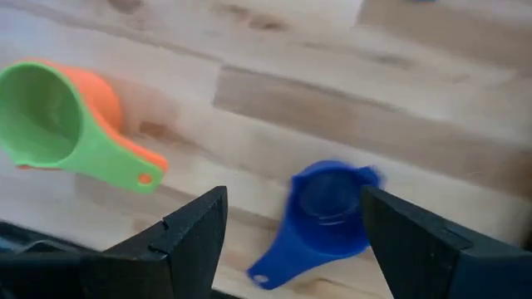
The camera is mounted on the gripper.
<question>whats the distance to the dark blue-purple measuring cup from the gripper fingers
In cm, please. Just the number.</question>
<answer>13.6</answer>
